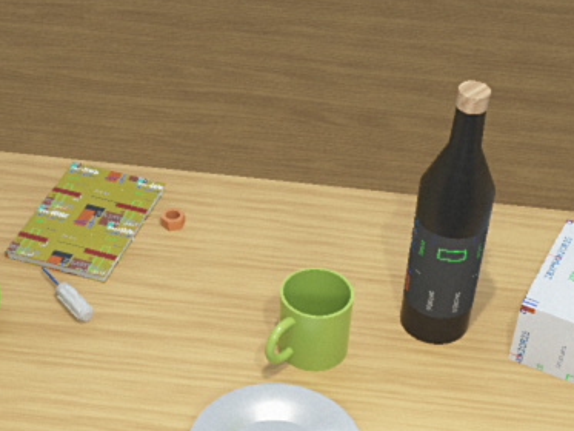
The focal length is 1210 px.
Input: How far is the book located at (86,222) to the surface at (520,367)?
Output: The straight-line distance between the book located at (86,222) and the surface at (520,367) is 52 centimetres.
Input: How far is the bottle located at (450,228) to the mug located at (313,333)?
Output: The straight-line distance between the bottle located at (450,228) and the mug located at (313,333) is 17 centimetres.
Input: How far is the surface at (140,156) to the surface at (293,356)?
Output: The straight-line distance between the surface at (140,156) and the surface at (293,356) is 136 centimetres.
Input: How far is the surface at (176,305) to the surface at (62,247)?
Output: The straight-line distance between the surface at (176,305) and the surface at (62,247) is 16 centimetres.
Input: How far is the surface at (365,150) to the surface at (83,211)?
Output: The straight-line distance between the surface at (365,150) and the surface at (83,211) is 125 centimetres.
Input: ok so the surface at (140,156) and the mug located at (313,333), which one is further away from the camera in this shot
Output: Of the surface at (140,156) and the mug located at (313,333), the one with the larger depth is the surface at (140,156).
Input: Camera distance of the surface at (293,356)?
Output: The surface at (293,356) appears at a camera distance of 126 centimetres.
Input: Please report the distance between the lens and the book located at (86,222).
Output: In this image, the depth of the book located at (86,222) is roughly 142 centimetres.
